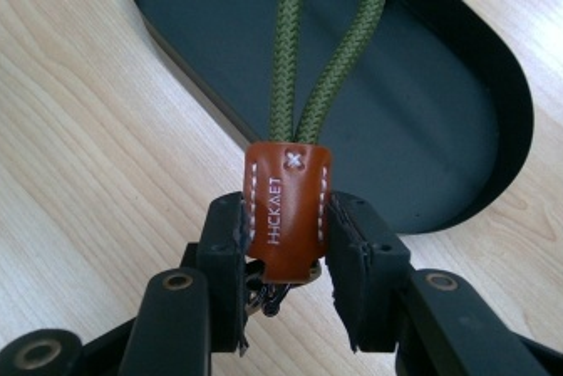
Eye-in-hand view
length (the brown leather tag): 3cm.
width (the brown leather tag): 2cm.
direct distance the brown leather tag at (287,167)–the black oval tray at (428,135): 19cm.
